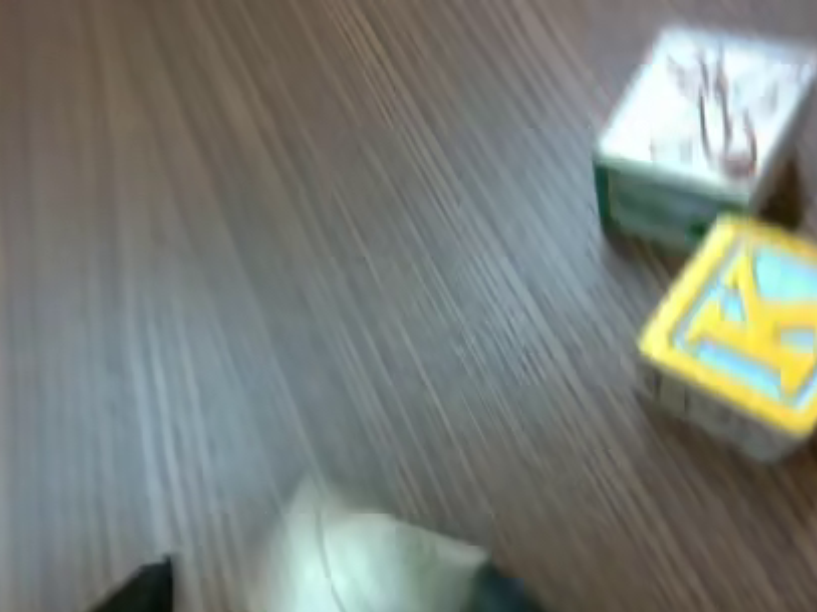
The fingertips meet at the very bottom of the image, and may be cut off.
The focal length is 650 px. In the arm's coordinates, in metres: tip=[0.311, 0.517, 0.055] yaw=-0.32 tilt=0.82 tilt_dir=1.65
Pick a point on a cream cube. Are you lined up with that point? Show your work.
Cream cube: at (695, 147)
Going straight down, the gripper lands at: (428, 589)
Gap right in the picture ≈ 0.063 m
Gap up in the picture ≈ 0.079 m
Picture right, in the arm's axes = (cos(yaw), sin(yaw)) = (cos(-0.32), sin(-0.32)) = (0.949, -0.315)
Picture up, in the arm's axes = (-sin(yaw), cos(yaw)) = (0.315, 0.949)
Move = gap right · picture right + gap up · picture up = 0.063 · (0.949, -0.315) + 0.079 · (0.315, 0.949) = (0.085, 0.055) m
New position = tip + move = (0.311, 0.517) + (0.085, 0.055) = (0.396, 0.572) m
Length of the move = √(0.085² + 0.055²) = 0.101 m
Lined up (within 0.02 m)? 0.101 ≥ 0.02, so no
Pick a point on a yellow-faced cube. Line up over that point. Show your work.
Yellow-faced cube: at (765, 328)
Going straight down, the gripper lands at: (428, 589)
Gap right in the picture ≈ 0.068 m
Gap up in the picture ≈ 0.043 m
Picture right, in the arm's axes = (cos(yaw), sin(yaw)) = (cos(-0.32), sin(-0.32)) = (0.949, -0.315)
Picture up, in the arm's axes = (-sin(yaw), cos(yaw)) = (0.315, 0.949)
Move = gap right · picture right + gap up · picture up = 0.068 · (0.949, -0.315) + 0.043 · (0.315, 0.949) = (0.078, 0.019) m
New position = tip + move = (0.311, 0.517) + (0.078, 0.019) = (0.389, 0.536) m
Length of the move = √(0.078² + 0.019²) = 0.080 m
Lined up before moving (within 0.02 m)? 0.080 ≥ 0.02, so no
